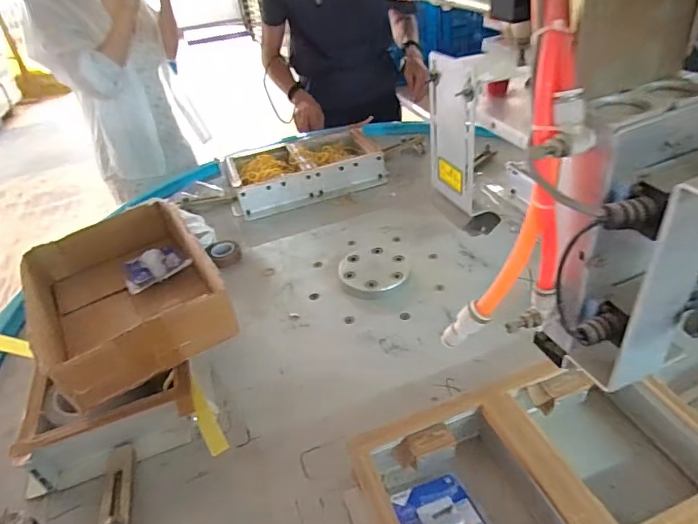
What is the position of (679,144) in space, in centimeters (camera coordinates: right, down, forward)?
(17.5, -6.2, 24.6)

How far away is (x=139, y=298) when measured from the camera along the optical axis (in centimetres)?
70.7

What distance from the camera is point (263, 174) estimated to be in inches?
40.21

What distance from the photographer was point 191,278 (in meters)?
0.731

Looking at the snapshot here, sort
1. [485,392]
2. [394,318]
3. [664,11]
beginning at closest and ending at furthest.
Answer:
[664,11]
[485,392]
[394,318]

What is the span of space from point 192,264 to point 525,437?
535 millimetres

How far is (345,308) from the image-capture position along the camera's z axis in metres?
0.738

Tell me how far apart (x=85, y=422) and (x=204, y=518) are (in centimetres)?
18.1

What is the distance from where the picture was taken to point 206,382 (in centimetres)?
64.8

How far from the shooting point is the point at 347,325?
710 millimetres

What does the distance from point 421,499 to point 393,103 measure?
152.5cm

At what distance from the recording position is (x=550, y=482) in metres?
0.428

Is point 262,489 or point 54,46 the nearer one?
point 262,489

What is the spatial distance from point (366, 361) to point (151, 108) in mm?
1251

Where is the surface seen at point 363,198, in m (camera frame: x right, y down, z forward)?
(0.033, -0.140, 1.025)

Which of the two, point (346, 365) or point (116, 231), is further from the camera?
point (116, 231)

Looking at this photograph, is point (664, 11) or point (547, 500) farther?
point (547, 500)

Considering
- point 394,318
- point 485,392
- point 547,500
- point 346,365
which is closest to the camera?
point 547,500

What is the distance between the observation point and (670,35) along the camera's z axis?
0.249 m

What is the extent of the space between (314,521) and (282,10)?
4.992ft

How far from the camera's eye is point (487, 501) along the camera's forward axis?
0.473 metres

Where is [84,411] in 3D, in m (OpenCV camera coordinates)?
(-0.308, 0.174, 0.541)

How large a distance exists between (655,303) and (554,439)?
1.123 ft
